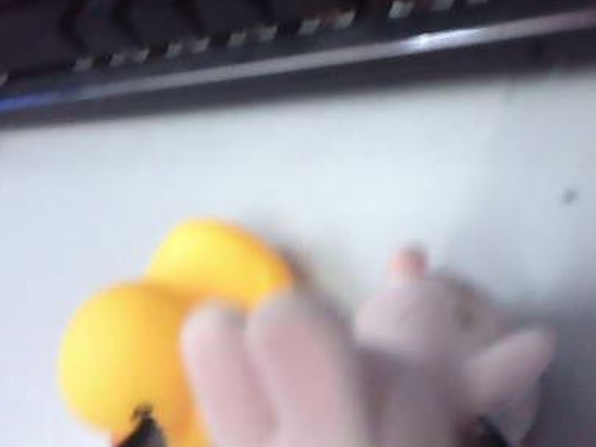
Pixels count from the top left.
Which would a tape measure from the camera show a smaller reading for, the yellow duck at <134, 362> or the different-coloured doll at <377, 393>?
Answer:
the different-coloured doll
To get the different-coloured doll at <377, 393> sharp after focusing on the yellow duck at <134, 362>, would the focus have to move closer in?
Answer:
yes
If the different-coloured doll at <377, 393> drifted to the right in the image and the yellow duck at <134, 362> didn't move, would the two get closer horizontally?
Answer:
no
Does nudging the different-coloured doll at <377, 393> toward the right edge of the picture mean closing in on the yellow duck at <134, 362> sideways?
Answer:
no
